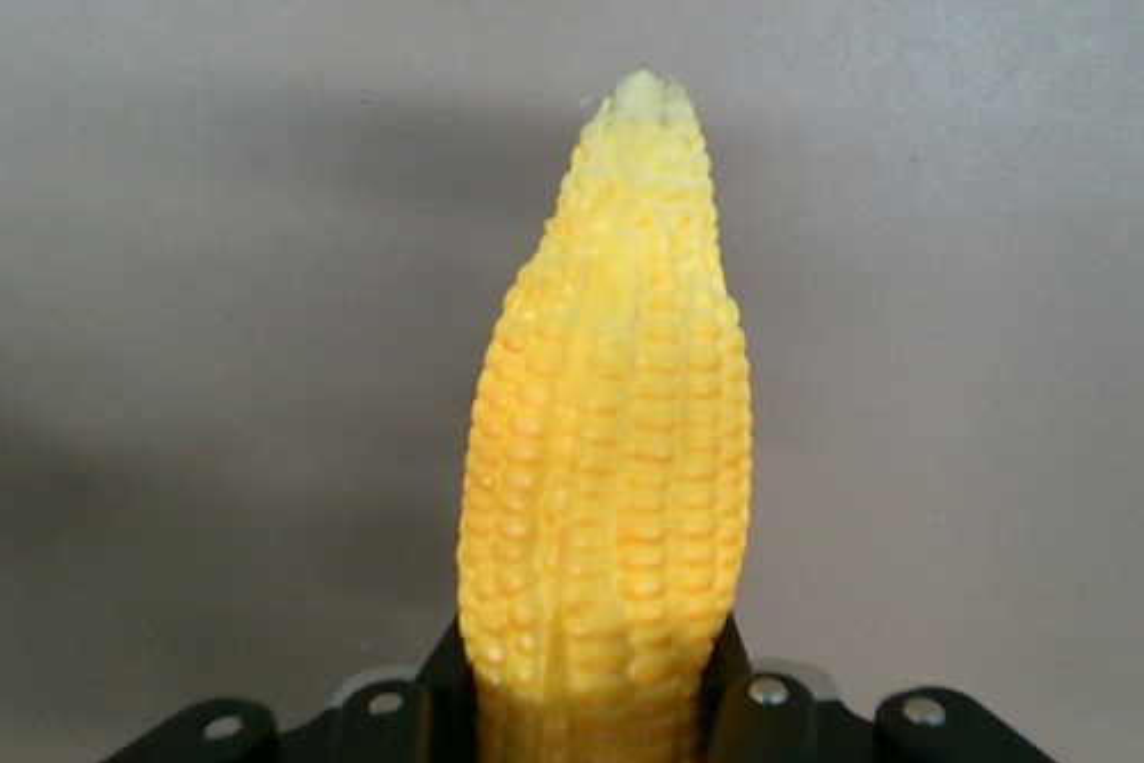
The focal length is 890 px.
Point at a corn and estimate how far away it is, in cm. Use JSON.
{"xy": [603, 517], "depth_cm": 11.4}
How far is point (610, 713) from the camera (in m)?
0.113
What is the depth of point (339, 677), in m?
0.367
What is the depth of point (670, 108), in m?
0.137
